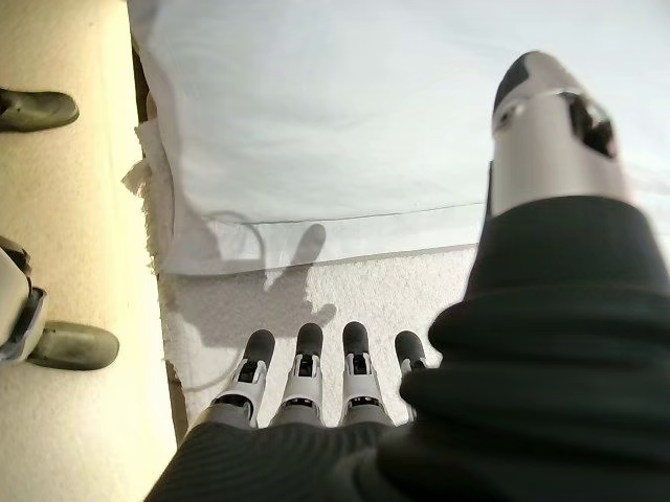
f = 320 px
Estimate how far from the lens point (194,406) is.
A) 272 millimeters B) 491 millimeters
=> A
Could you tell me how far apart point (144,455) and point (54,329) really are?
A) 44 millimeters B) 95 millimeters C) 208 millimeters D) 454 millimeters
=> C
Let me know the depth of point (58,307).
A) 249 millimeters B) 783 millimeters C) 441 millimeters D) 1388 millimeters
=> C
